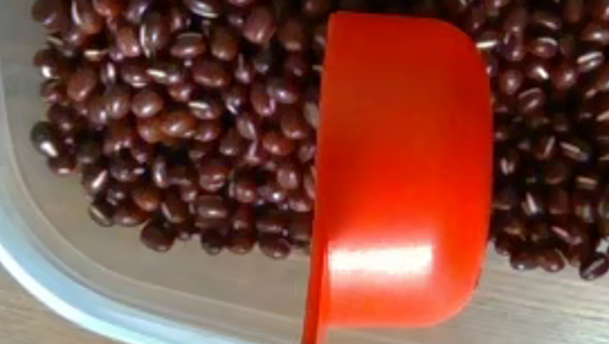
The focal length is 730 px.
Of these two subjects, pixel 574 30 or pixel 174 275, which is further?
pixel 174 275

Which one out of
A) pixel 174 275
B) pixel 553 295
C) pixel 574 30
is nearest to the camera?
pixel 574 30

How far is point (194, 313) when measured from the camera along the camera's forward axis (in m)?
0.153

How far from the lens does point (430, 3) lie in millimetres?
145

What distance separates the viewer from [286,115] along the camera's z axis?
0.490ft

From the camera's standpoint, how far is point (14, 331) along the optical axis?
0.280 meters

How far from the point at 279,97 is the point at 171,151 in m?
0.030

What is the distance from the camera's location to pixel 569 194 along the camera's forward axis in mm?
155

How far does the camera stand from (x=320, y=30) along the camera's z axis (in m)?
0.144

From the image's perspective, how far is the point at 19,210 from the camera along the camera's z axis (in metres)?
0.158

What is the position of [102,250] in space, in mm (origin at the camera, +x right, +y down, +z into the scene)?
(-45, 18, 166)

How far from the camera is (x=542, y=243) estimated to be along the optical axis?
0.529 ft

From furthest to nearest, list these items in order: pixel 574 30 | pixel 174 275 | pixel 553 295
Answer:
pixel 553 295
pixel 174 275
pixel 574 30

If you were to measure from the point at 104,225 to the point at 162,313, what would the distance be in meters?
0.028

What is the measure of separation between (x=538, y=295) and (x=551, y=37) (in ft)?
0.293

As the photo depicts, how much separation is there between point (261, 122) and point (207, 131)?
0.012 meters

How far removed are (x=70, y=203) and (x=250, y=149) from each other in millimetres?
45

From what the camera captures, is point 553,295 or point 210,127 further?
point 553,295

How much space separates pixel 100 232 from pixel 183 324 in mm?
33

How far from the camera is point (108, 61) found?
15.6 centimetres

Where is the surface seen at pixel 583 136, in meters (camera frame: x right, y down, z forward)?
(0.059, -0.008, 0.153)

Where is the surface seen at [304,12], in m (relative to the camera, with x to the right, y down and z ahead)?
(0.000, -0.032, 0.145)
